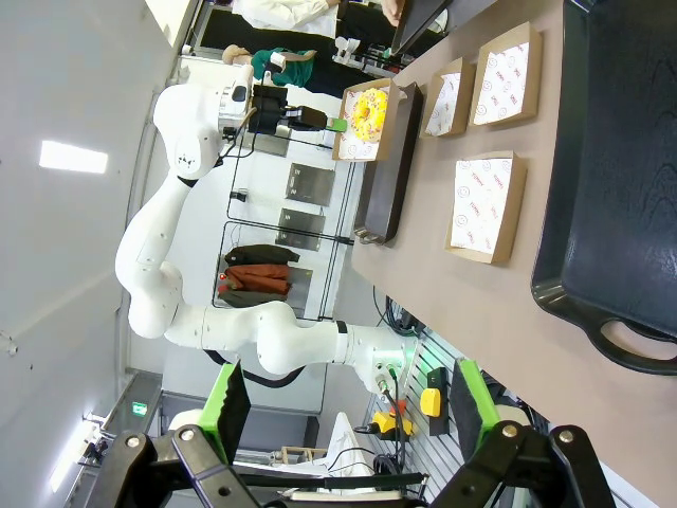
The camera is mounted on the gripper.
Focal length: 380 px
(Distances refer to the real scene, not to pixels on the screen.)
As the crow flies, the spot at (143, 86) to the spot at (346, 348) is 12.1 feet.
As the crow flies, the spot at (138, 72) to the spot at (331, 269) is 10.0 feet.
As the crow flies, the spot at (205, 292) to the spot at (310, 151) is 6.7 feet.
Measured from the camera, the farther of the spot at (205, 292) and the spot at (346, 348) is the spot at (205, 292).
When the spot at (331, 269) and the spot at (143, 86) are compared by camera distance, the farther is the spot at (331, 269).
